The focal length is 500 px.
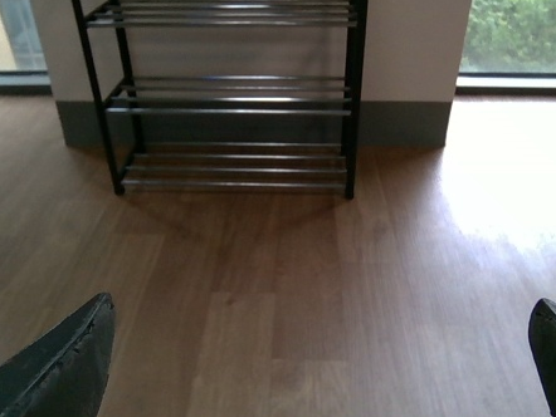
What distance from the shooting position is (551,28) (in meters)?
1.508

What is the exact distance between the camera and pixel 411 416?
64.1cm

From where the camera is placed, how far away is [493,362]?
2.315 feet

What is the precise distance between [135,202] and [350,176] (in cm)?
45.9

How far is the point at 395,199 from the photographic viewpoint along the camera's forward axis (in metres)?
1.067

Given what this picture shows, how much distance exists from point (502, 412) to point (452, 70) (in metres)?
0.782

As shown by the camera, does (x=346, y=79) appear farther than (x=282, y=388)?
Yes

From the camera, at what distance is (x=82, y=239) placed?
3.151ft

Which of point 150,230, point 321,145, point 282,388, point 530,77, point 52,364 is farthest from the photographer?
point 530,77

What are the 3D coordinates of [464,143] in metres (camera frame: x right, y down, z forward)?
(0.482, -0.168, 1.283)

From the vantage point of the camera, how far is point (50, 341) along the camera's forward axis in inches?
3.20

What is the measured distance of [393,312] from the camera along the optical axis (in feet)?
2.596

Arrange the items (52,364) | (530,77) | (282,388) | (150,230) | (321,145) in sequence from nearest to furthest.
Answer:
(52,364)
(282,388)
(150,230)
(321,145)
(530,77)

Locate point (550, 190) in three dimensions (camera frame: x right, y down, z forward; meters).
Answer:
(0.597, -0.040, 1.086)

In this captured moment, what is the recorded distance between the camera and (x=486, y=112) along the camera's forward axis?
145.2 centimetres

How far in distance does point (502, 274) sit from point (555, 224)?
214 millimetres

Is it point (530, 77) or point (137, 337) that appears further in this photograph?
point (530, 77)

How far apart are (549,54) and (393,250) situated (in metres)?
1.064

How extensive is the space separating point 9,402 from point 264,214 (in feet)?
3.140

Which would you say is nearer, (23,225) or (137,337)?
(137,337)

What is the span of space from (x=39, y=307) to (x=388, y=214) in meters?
0.659

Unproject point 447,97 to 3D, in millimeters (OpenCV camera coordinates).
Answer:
(404, -266, 1184)

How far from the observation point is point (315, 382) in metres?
0.686
